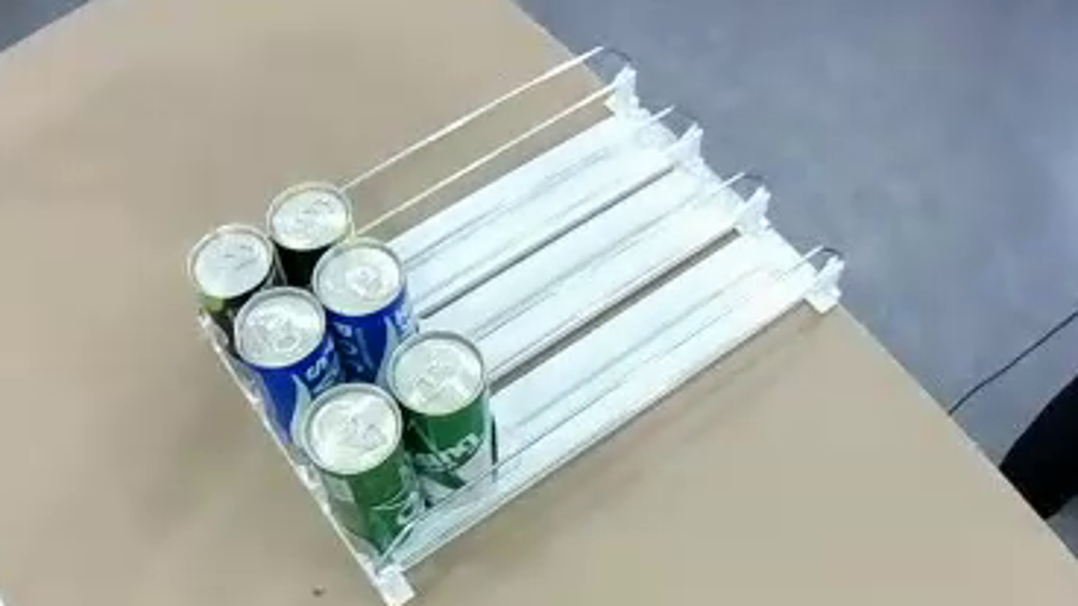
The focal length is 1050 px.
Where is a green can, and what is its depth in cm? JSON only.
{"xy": [435, 370], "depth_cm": 55.3}
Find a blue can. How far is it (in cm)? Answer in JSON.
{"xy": [279, 338], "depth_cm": 56.3}
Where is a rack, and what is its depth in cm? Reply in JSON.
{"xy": [604, 267], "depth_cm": 73.7}
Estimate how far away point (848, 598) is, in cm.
62.7
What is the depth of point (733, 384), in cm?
69.6
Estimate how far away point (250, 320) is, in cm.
57.0
